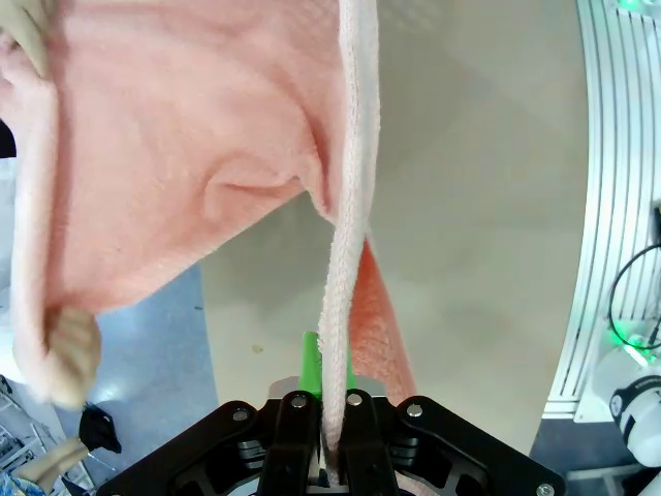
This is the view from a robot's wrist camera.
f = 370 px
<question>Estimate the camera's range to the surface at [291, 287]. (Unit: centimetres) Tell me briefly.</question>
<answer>Approximately 57.8 centimeters.</answer>
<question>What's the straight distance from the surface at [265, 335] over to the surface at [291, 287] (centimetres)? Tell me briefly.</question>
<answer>Somewhere around 10.3 centimeters.</answer>
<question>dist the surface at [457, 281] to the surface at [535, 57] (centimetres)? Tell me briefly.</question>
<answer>Roughly 33.3 centimeters.</answer>
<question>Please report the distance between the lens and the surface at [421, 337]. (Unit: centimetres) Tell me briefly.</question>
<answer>53.8 centimeters, roughly.</answer>
